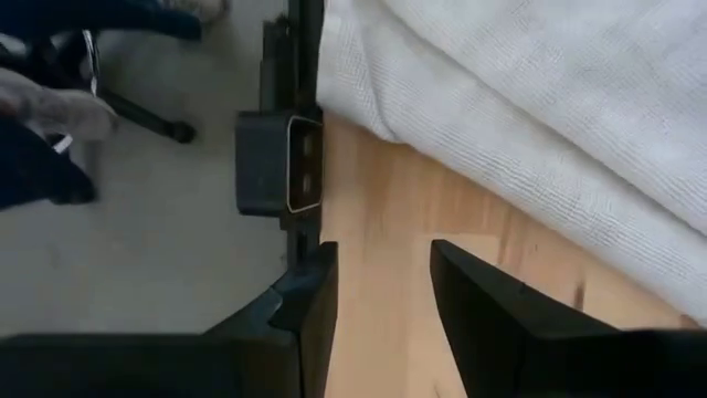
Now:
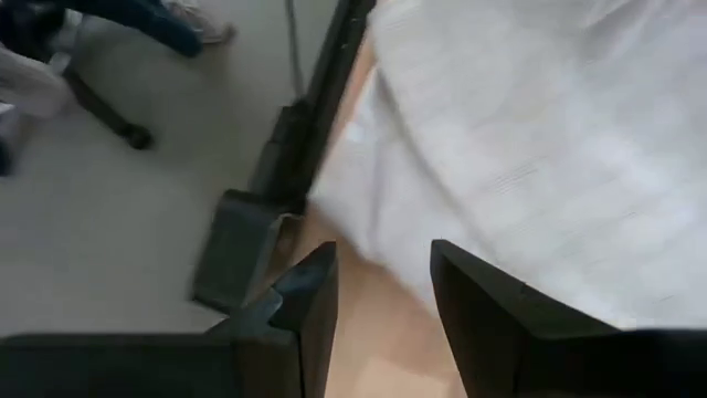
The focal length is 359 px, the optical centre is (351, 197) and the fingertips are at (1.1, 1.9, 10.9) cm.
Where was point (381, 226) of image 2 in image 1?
[387, 107]
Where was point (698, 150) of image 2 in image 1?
out of view
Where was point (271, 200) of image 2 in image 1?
[280, 110]
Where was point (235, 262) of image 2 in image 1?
[265, 169]
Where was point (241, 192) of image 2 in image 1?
[254, 112]
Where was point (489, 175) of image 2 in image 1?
[479, 22]
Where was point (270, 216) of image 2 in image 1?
[282, 122]
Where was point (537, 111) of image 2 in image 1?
out of view
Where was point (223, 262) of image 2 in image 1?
[256, 173]
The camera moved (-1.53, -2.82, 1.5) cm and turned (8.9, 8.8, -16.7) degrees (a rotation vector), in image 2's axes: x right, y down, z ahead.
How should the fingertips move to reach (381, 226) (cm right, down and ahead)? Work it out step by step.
In image 1: (387, 107)
Lens distortion: small
With the camera's turn undone = (387, 107) rotated by (-8.9, -8.8, 16.7) degrees = (348, 170)
Shift in y = 170 - 226 = -56 px
Pixels from centre = 170 - 197 = -27 px
Depth = (focal length * move down - pixels from centre * move ahead) / shift = (359 * (-2.82) - (-27) * 1.5) / (-56) = (-1012.38 - (-40.5)) / (-56) = -971.88 / (-56) = 17.4 cm
Right of the camera = (x - centre x) * depth / focal length = (381 - 351) * 17.4 / 359 = 1.5 cm
Down from the camera = (y - centre y) * depth / focal length = (226 - 197) * 17.4 / 359 = 1.4 cm
Offset = (right, down, depth) - fingertips = (1.5, 1.4, 17.4) - (1.1, 1.9, 10.9) = (0.4, -0.5, 6.5) cm
Is that point where the fingertips would close? no
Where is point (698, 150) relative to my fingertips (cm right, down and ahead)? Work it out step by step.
In image 1: out of view, so can't triangulate
Depth ~ 17.3 cm
Right of the camera ~ 17.0 cm
Down from the camera ~ -2.3 cm
Offset = (right, down, depth) - fingertips = (17.0, -2.3, 17.3) - (1.1, 1.9, 10.9) = (15.9, -4.2, 6.4) cm
Is that point where the fingertips would close? no
